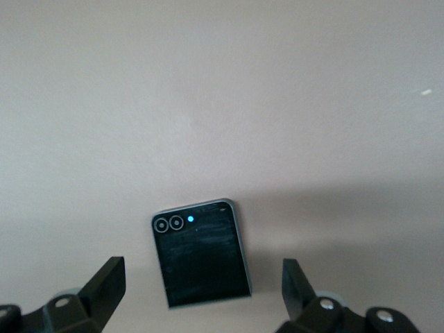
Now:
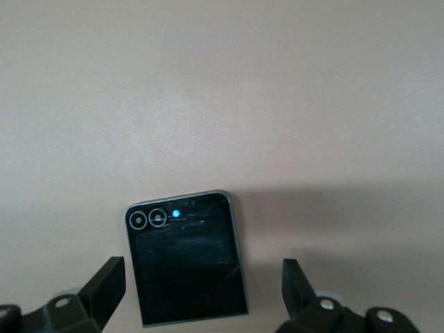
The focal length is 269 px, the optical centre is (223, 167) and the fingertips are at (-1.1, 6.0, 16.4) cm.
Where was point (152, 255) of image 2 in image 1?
[173, 252]
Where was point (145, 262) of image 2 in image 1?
[168, 258]
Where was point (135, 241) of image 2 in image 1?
[160, 242]
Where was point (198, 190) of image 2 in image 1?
[207, 199]
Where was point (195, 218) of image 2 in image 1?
[206, 222]
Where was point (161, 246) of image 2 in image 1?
[180, 245]
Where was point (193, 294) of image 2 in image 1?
[207, 281]
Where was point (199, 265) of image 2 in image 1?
[211, 257]
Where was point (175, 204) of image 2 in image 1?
[190, 211]
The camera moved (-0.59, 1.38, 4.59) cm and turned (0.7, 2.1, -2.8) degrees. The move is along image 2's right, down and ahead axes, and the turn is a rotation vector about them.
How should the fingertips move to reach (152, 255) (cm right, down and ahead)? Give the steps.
In image 1: (173, 252)
Lens distortion: small
Without the rotation = (173, 252) rotated by (-0.7, -2.1, 2.8) degrees = (158, 253)
Disparity in x = 158 − 152 = 6 px, too small to triangulate
Estimated depth ≈ 18.0 cm
Right of the camera = (x − centre x) × depth / focal length = (152 − 223) × 18.0 / 269 = -4.8 cm
Down from the camera = (y − centre y) × depth / focal length = (255 − 167) × 18.0 / 269 = 5.9 cm
From the fingertips = (right, down, depth) − fingertips = (-4.8, 5.9, 18.0) − (-1.1, 6.0, 16.4) = (-3.7, -0.1, 1.6) cm
Would the fingertips close on that exact spot? no
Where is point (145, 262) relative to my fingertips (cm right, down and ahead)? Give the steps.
In image 1: (168, 258)
Lens distortion: small
Without the rotation = (168, 258) rotated by (-0.7, -2.1, 2.8) degrees = (153, 259)
Disparity in x = 153 − 145 = 8 px, too small to triangulate
Estimated depth ≈ 18.0 cm
Right of the camera = (x − centre x) × depth / focal length = (145 − 223) × 18.0 / 269 = -5.2 cm
Down from the camera = (y − centre y) × depth / focal length = (262 − 167) × 18.0 / 269 = 6.4 cm
From the fingertips = (right, down, depth) − fingertips = (-5.2, 6.4, 18.0) − (-1.1, 6.0, 16.4) = (-4.1, 0.4, 1.6) cm
Would the fingertips close on that exact spot? no
